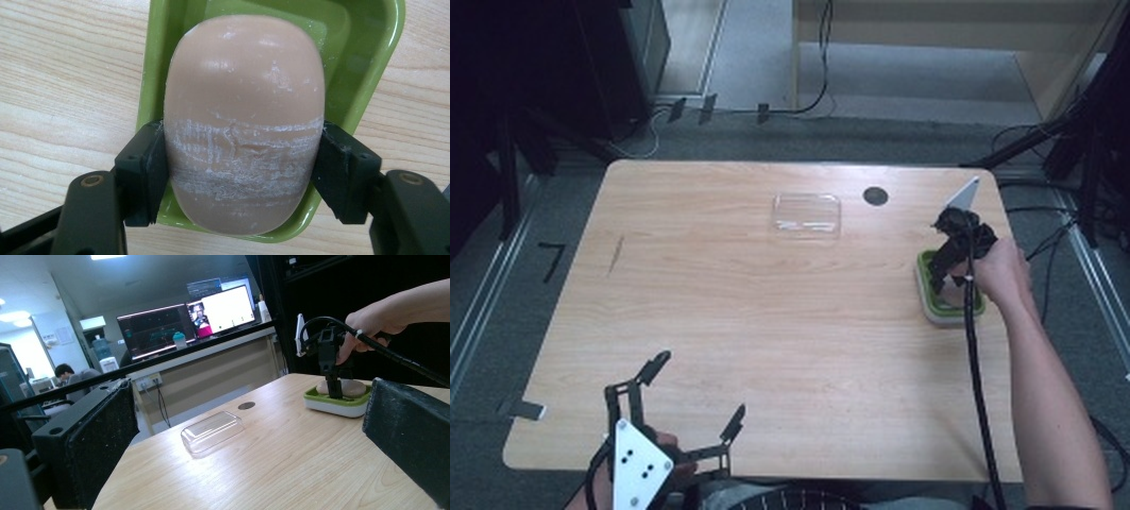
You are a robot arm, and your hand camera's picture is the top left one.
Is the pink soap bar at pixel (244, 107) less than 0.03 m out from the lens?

No.

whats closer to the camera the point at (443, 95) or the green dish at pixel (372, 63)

The green dish at pixel (372, 63).

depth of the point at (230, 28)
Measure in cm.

About 6.5 cm.

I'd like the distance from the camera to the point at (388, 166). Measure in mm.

About 144 mm.

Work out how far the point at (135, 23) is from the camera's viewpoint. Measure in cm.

About 11.6 cm.

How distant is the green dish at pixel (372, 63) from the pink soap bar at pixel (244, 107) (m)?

About 0.062 m.

